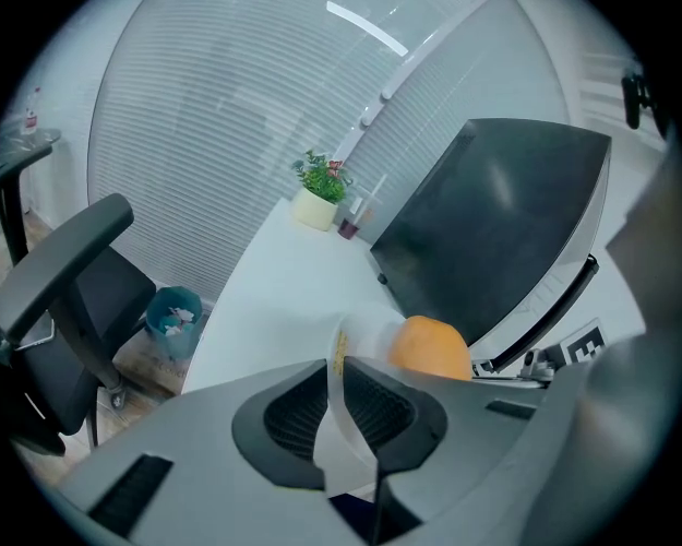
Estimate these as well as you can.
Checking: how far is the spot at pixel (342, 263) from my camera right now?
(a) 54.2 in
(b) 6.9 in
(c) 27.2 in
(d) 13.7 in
d

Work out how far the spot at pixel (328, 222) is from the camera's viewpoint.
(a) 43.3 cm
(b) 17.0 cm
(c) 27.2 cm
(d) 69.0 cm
a

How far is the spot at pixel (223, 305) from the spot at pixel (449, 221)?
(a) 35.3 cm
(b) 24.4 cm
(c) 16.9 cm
a

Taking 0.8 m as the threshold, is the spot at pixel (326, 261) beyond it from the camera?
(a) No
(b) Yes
a

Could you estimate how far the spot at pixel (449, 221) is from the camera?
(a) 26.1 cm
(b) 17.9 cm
a

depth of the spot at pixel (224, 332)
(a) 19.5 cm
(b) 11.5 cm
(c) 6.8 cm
b

